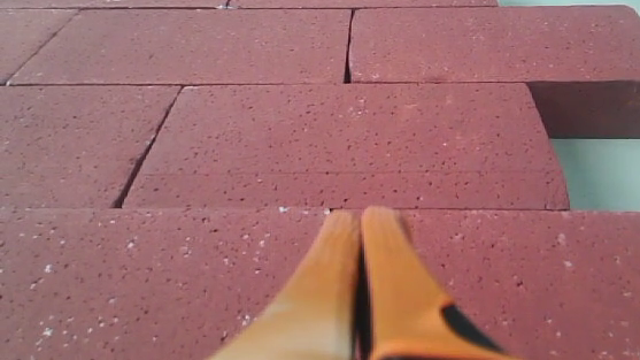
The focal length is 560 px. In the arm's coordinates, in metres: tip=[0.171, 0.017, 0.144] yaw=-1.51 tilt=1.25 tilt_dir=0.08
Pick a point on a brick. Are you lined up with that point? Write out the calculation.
Brick: pixel (575, 298)
Going straight down, the gripper lands: below the image
Gap right in the image ≈ 0.088 m
Gap up in the image ≈ 0.067 m
Image right, in the arm's axes = (cos(yaw), sin(yaw)) = (cos(-1.51), sin(-1.51)) = (0.061, -0.998)
Image up, in the arm's axes = (-sin(yaw), cos(yaw)) = (0.998, 0.061)
Move = gap right × image right + gap up × image up = 0.088 × (0.061, -0.998) + 0.067 × (0.998, 0.061) = (0.072, -0.084) m
Target = tip + move = (0.171, 0.017) + (0.072, -0.084) = (0.243, -0.067) m
Length of the move = √(0.072² + (-0.084)²) = 0.111 m
Lined up (within 0.02 m)? 0.111 ≥ 0.02, so no
